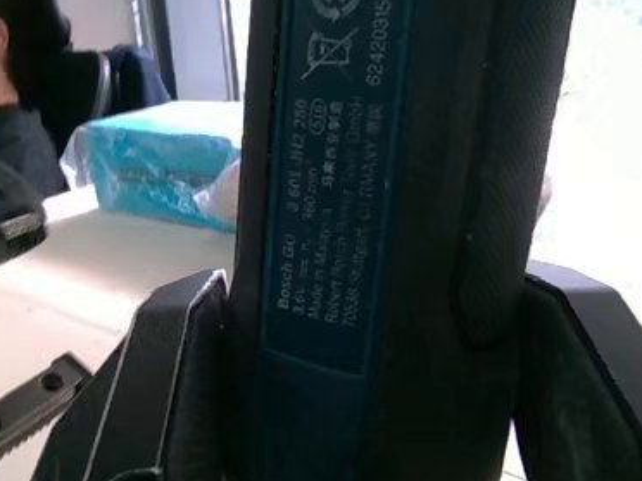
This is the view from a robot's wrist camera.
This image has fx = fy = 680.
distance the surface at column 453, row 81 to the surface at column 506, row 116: 0.007 metres
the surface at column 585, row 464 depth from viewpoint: 0.067 metres
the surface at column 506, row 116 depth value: 0.067 metres
